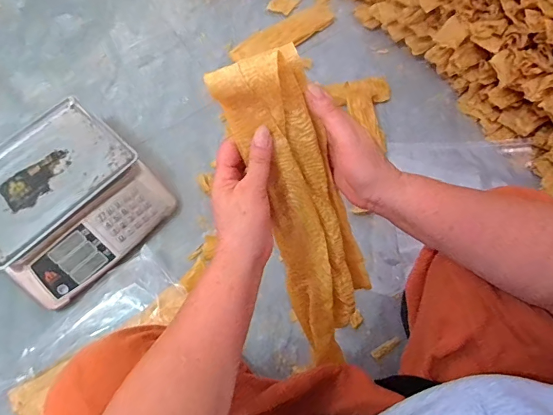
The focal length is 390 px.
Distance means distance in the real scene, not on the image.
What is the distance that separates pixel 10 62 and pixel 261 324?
3.185 feet

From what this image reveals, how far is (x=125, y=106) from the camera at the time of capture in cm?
102.6

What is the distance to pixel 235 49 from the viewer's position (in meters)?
1.077

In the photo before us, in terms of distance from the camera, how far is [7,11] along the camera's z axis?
3.719 ft

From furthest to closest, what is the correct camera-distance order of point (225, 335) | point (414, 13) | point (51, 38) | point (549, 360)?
point (51, 38) > point (414, 13) > point (549, 360) > point (225, 335)

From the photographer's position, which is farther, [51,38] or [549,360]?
[51,38]

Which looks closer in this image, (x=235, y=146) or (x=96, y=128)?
(x=235, y=146)

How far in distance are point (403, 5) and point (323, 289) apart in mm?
896

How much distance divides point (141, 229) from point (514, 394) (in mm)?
764

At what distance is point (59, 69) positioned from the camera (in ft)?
3.519

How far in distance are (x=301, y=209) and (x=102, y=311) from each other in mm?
611

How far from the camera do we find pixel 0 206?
2.701 feet

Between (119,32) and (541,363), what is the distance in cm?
122.5

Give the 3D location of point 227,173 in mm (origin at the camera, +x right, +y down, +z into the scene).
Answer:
(-48, -33, 382)

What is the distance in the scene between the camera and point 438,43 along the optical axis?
3.213ft

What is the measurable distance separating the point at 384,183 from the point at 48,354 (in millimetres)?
784

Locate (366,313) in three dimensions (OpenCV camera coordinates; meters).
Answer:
(0.194, 0.228, 0.825)

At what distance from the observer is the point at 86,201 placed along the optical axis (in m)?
0.836

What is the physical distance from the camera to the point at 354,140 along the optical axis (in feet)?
1.140

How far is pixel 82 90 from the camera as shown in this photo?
3.432 feet

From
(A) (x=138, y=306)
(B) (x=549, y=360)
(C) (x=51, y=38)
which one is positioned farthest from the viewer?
(C) (x=51, y=38)

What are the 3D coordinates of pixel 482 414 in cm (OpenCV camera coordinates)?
(14.9, 14.9, 27.2)

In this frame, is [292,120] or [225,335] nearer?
[225,335]
